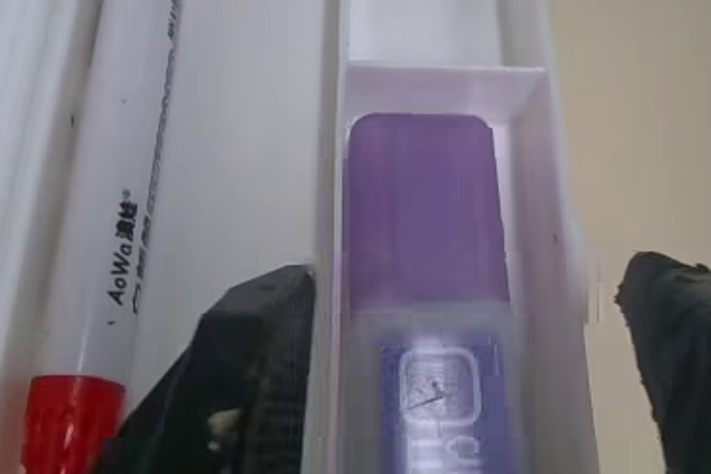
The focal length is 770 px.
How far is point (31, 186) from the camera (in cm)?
12.2
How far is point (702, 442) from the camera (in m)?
0.080
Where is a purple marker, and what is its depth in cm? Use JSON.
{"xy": [435, 463], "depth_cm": 10.7}
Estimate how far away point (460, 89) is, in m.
0.140
